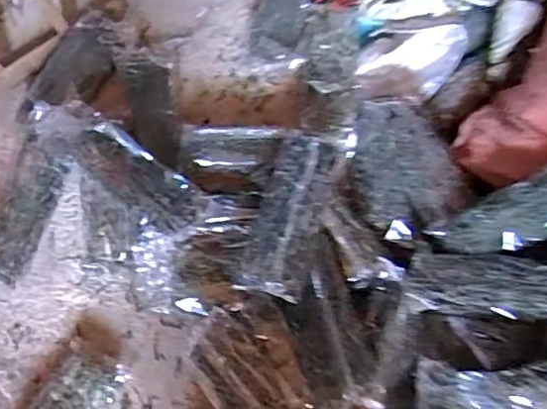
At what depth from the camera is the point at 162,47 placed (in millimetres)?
958

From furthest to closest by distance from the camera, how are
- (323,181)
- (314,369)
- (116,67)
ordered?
(116,67) > (323,181) > (314,369)

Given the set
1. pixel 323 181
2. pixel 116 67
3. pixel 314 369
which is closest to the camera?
pixel 314 369

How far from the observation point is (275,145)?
0.856m

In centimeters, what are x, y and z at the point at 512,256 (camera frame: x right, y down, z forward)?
(29.8, 6.5, 70.7)

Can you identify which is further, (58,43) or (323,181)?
(58,43)

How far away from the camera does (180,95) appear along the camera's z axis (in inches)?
37.00

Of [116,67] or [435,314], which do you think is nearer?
[435,314]

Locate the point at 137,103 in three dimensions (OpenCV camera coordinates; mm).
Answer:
(-221, -164, 942)

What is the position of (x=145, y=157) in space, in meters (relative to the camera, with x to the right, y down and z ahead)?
(-0.187, -0.068, 0.845)

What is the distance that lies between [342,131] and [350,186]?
90 millimetres

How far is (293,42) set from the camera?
0.933m

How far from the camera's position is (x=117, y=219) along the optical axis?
2.659ft

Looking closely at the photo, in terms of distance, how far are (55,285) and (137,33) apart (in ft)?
1.412

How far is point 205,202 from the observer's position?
0.820 m

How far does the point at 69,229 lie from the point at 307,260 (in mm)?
373

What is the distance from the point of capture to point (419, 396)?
0.709 metres

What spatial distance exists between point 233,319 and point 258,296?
54 mm

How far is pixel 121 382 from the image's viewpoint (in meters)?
0.791

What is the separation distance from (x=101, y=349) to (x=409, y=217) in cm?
47.4

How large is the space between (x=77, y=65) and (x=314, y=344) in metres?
0.582

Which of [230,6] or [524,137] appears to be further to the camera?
[230,6]

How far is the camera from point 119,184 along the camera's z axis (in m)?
0.795
